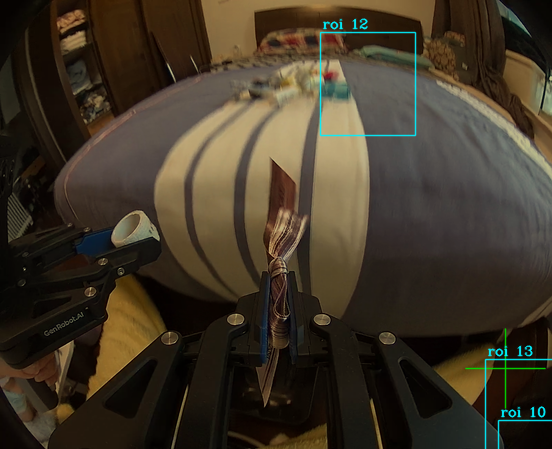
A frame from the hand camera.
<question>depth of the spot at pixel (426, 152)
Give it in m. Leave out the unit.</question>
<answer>0.147</answer>
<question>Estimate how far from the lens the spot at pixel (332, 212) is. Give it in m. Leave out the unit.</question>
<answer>0.150</answer>
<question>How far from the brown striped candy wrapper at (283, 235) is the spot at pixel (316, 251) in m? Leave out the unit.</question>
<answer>0.037</answer>
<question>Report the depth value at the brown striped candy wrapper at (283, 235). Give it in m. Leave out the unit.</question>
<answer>0.138</answer>
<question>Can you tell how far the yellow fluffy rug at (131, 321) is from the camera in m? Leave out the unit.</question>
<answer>0.382</answer>
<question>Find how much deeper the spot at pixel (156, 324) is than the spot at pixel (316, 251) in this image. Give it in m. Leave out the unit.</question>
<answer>0.272</answer>
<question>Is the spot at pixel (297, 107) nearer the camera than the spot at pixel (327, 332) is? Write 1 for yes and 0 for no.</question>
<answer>0</answer>
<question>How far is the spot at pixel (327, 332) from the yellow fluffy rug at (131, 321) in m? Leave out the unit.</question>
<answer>0.512</answer>
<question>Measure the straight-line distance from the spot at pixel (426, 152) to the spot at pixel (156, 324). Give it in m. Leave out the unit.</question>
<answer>0.605</answer>
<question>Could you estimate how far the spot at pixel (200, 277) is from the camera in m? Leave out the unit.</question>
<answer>0.260</answer>
